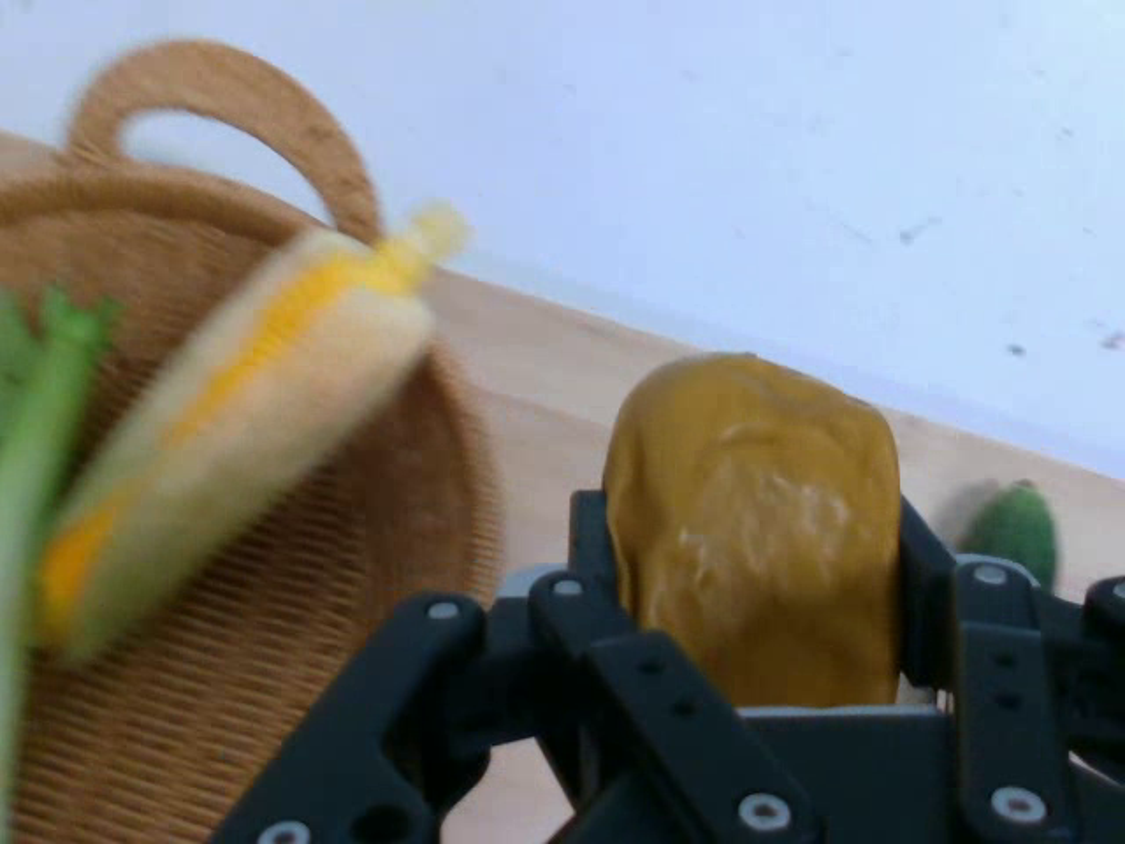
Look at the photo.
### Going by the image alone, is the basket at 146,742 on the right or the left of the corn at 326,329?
left

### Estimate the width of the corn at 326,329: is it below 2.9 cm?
no

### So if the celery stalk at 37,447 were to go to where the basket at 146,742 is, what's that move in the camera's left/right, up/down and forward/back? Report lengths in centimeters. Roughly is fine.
right: 3 cm, down: 10 cm, forward: 2 cm

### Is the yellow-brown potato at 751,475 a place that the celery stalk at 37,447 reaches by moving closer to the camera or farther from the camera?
closer

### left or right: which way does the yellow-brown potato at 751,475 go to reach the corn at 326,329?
left

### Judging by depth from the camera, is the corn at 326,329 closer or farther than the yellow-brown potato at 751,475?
farther

